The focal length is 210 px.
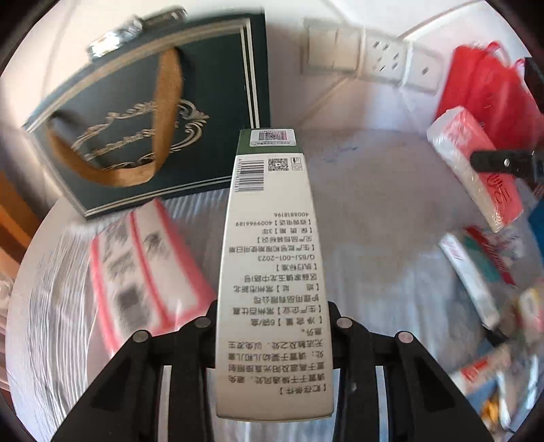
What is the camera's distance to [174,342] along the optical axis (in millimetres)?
68

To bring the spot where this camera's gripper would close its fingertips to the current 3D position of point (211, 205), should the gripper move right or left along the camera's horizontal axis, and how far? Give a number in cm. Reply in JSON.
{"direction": "left", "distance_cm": 6.5}

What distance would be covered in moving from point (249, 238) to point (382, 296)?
0.136m

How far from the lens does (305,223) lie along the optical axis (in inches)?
3.53

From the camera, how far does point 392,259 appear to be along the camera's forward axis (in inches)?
6.83

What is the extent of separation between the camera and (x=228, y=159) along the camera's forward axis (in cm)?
21.6

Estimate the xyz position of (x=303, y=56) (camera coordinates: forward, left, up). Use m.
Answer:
(0.208, -0.044, 0.235)

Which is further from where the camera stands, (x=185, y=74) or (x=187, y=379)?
(x=185, y=74)

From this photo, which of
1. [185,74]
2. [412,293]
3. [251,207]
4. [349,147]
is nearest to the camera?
[251,207]

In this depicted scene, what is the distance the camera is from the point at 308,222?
9.0cm

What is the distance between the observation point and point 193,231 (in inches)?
7.96

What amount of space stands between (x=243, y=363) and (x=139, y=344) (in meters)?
0.042

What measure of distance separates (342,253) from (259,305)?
13.1 centimetres

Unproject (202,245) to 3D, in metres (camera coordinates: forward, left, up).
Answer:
(0.193, 0.066, -0.016)

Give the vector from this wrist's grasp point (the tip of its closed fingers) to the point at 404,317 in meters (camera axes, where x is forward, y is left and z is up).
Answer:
(0.011, -0.115, -0.041)

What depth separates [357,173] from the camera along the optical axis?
24.2 centimetres

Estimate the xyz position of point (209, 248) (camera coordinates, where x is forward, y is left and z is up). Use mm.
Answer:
(191, 58, -17)

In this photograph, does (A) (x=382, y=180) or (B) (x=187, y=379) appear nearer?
(B) (x=187, y=379)

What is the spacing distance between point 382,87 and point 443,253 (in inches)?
10.54

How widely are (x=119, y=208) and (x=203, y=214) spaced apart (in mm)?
135

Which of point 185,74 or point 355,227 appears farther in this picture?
point 355,227

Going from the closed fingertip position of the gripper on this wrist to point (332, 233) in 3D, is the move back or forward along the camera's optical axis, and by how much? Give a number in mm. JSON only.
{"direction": "forward", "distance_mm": 64}

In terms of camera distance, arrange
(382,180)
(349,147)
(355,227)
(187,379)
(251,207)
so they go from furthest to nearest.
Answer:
(349,147) → (382,180) → (355,227) → (251,207) → (187,379)

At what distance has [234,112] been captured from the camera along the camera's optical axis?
0.563ft

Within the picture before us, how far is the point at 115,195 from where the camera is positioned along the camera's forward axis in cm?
21.7

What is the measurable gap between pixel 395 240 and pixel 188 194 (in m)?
0.236

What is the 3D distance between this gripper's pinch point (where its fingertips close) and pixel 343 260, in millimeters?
80
